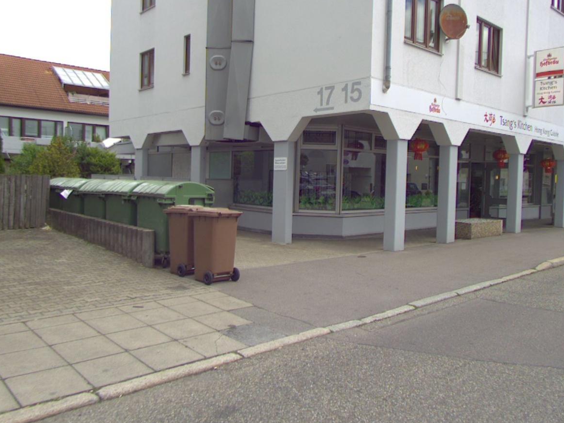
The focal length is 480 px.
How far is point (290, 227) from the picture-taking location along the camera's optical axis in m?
12.0

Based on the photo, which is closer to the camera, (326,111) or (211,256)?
(211,256)

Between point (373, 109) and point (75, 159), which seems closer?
point (373, 109)

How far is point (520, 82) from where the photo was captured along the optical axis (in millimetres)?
14831

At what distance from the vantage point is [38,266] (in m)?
7.32

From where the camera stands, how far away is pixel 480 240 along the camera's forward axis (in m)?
12.8

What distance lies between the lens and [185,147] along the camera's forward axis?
700 inches

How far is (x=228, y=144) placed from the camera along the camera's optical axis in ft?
51.6

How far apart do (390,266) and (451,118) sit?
5.19m

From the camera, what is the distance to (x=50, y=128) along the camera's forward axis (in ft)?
108

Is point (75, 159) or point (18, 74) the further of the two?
point (18, 74)

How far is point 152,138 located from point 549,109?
13.7m

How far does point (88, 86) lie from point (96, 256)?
35.2 meters

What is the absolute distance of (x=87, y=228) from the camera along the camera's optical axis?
9.90m

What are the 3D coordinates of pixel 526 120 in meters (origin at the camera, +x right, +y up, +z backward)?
(7.48, 2.72, -15.27)

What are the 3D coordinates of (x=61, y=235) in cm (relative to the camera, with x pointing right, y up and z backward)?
(-490, -51, -1033)

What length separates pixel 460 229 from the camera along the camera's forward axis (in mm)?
13774

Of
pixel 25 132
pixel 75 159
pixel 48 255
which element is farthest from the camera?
pixel 25 132

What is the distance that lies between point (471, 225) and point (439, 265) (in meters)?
4.85

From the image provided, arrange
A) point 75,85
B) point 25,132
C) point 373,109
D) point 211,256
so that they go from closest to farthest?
1. point 211,256
2. point 373,109
3. point 25,132
4. point 75,85

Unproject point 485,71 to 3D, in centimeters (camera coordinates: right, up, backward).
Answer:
(549, 365, -1328)

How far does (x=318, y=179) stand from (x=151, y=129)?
6.24 m

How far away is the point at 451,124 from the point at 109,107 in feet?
44.0
